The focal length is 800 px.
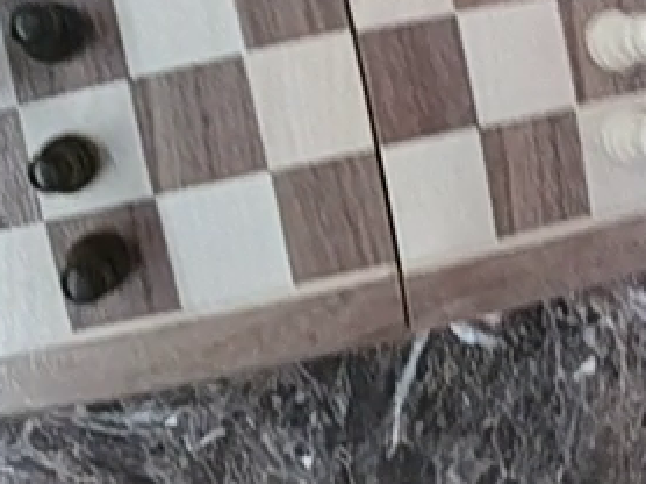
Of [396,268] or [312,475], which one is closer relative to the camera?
[396,268]

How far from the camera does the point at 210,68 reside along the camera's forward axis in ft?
0.64

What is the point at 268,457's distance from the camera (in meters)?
0.24

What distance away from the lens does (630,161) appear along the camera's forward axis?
0.706 ft

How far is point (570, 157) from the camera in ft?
0.70

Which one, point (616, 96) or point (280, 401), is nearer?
point (616, 96)

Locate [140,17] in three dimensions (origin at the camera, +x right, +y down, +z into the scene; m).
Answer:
(-0.045, -0.056, 0.191)

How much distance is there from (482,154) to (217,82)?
0.237ft

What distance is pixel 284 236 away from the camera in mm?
206

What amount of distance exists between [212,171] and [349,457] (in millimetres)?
105

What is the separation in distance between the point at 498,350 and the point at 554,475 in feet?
0.17

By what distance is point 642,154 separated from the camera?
0.20m

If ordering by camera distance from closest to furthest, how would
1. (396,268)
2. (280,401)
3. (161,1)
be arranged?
(161,1) → (396,268) → (280,401)

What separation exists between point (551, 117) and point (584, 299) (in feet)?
0.22

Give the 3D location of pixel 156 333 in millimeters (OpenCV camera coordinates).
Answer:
(-43, 24, 206)

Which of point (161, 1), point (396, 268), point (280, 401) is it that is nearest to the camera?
point (161, 1)

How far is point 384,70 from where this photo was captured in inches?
7.95

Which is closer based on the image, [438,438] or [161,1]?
[161,1]

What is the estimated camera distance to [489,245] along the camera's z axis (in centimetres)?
21.4

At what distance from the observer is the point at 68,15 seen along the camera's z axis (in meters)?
0.18

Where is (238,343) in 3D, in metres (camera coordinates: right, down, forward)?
(-0.022, 0.027, 0.209)

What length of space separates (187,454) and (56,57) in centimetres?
12.7

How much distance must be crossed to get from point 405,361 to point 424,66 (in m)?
0.09
